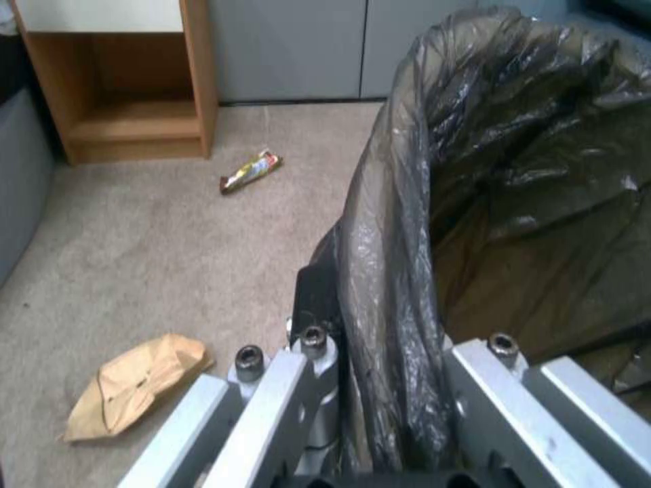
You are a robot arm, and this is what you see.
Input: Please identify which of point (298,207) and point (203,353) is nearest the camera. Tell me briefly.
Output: The closer one is point (203,353).
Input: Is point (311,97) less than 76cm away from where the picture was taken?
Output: nope
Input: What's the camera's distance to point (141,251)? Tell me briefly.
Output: 77.2cm, roughly.
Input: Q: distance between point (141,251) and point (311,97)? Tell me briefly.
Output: About 78.4cm.
